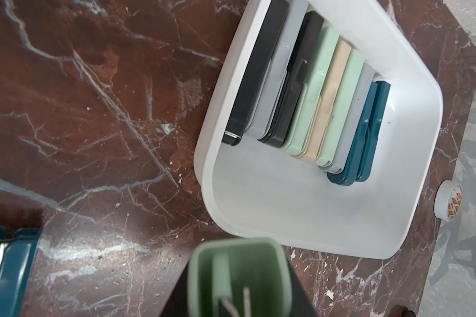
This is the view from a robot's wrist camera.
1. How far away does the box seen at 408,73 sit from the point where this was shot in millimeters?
321 mm
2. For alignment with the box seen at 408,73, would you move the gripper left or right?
right
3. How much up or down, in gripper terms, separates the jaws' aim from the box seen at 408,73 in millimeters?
up 15 mm
